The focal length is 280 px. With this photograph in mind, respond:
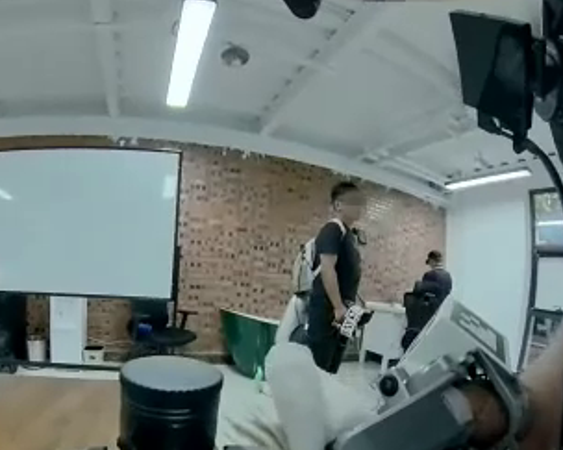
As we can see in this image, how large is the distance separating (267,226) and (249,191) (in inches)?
17.78

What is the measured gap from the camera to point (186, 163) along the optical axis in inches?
120.51

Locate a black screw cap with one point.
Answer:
[169, 413]

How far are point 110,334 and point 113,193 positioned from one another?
170.5 cm

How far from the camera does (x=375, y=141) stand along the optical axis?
13.342 ft

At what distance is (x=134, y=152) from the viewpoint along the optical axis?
150.5cm

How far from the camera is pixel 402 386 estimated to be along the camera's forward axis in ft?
0.64

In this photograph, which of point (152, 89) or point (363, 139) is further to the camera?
point (363, 139)

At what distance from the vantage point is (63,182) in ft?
4.21

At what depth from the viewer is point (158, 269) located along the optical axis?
1.43 m

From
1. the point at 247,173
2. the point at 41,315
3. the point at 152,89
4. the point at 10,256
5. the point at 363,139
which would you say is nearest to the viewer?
the point at 10,256

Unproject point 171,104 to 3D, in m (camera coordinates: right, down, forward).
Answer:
(-0.867, -1.093, 2.370)

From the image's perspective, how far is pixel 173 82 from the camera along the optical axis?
2093 millimetres

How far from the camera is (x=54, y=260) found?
116.5cm

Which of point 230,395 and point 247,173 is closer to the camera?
point 230,395

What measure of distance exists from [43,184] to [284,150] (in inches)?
111.62

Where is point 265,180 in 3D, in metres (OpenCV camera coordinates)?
(-0.173, -0.521, 3.490)

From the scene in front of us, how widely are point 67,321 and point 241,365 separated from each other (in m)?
1.77
